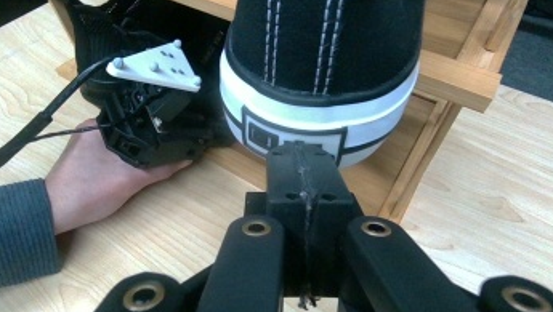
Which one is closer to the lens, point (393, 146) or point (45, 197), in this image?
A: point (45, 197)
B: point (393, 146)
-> A: point (45, 197)
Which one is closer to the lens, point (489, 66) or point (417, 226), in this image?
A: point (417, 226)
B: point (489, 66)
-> B: point (489, 66)
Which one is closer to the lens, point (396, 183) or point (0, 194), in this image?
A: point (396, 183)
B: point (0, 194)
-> B: point (0, 194)
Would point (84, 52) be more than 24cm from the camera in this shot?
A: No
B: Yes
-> B: Yes
